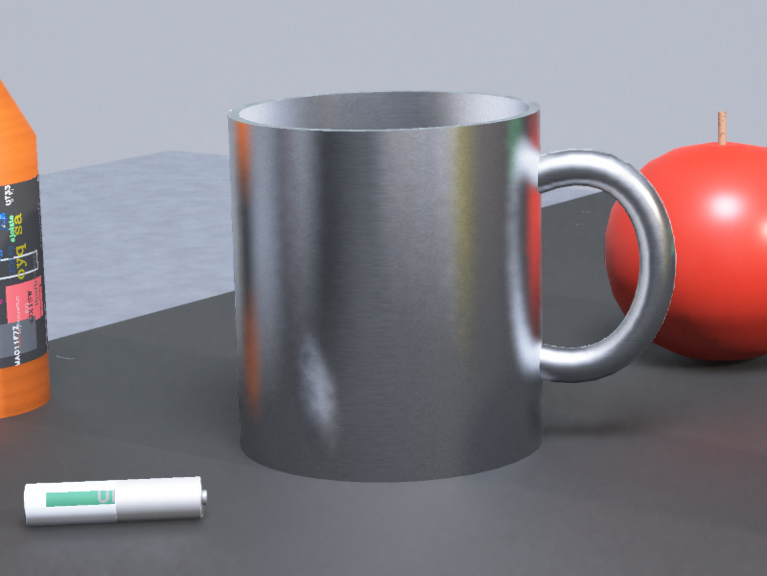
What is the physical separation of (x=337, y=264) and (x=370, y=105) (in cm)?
8.6

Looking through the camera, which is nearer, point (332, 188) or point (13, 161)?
point (332, 188)

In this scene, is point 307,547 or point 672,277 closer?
point 307,547

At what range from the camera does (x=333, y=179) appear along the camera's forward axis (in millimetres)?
581

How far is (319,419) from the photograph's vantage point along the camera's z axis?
0.596 meters

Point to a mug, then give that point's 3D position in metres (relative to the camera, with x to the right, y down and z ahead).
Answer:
(410,281), at (0.007, -0.002, 0.585)

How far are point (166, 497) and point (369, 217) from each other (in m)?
0.089

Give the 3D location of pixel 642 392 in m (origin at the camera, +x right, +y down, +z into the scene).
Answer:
(0.078, 0.031, 0.681)

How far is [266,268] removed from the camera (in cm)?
59.8

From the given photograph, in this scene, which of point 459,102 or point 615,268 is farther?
point 615,268

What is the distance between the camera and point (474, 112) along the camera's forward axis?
648mm

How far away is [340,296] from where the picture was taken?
587 millimetres

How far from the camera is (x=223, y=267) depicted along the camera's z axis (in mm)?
5142

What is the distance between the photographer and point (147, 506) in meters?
0.562

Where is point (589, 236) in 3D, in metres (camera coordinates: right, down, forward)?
(0.085, -0.021, 0.931)

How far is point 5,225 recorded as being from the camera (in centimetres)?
66.0
